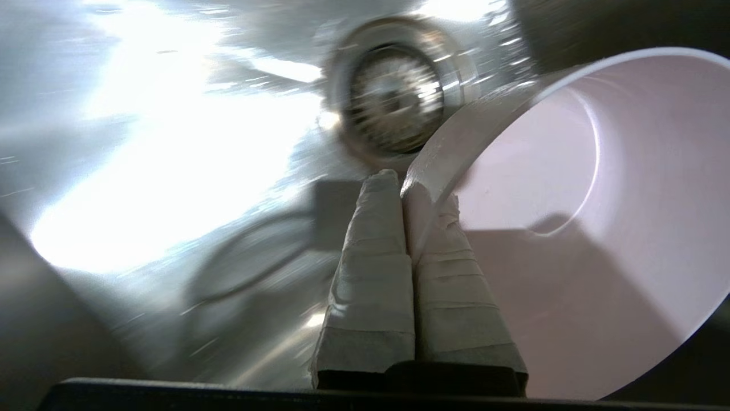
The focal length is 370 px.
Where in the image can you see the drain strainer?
[396, 94]

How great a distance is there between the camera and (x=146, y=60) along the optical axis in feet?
0.918

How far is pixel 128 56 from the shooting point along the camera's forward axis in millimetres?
276
